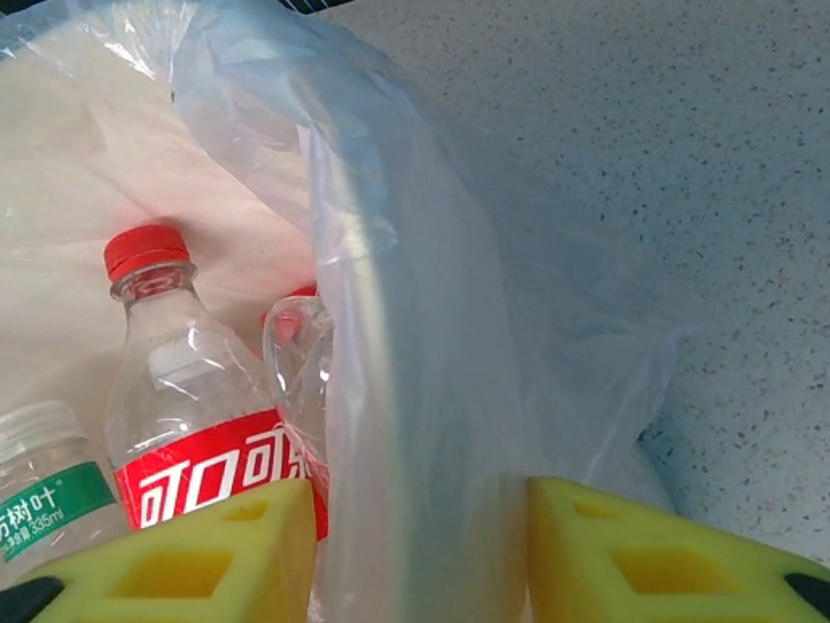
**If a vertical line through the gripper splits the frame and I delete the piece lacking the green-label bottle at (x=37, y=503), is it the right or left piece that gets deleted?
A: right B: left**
A

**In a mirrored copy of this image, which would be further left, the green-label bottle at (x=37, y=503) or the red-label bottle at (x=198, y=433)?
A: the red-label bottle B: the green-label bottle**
A

